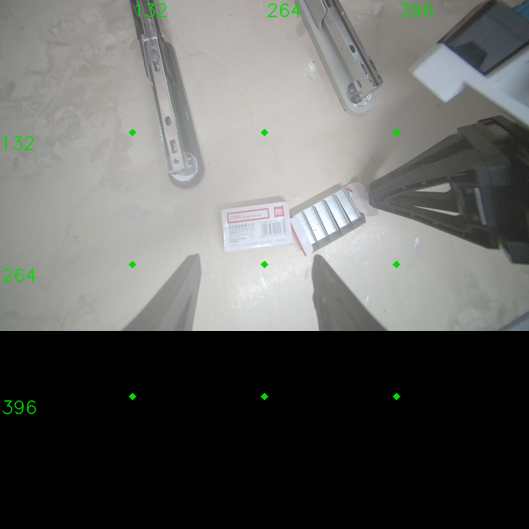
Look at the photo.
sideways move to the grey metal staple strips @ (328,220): Right by 3.3 inches.
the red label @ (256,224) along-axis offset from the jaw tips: 3.1 inches.
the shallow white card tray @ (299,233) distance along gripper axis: 3.2 inches.
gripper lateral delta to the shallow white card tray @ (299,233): Right by 2.0 inches.
